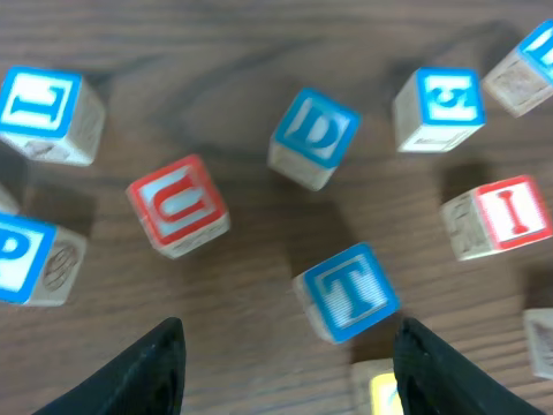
Q: Imagine arms parked at each side of the frame. Which arm, right or left, would need to stretch more to reach the block at column 47, row 121?
A: Right.
Q: If the block at column 47, row 121 were nudged away from the picture's centre line, which way would it travel, right or left?
A: Left.
